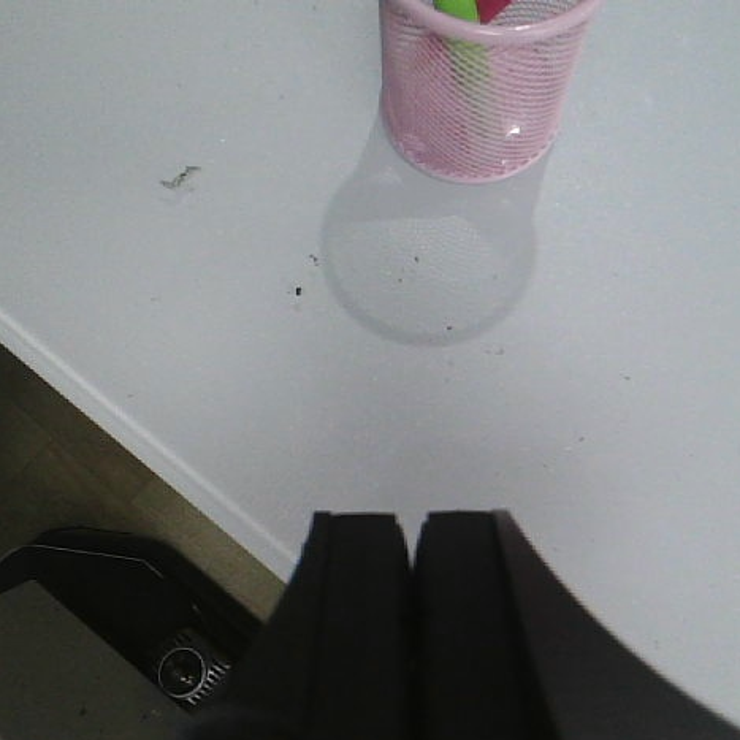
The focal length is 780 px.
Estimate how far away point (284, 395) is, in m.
0.314
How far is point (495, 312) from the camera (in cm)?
32.7
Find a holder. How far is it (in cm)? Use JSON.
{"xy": [485, 89], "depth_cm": 28.1}
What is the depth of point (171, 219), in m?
0.337
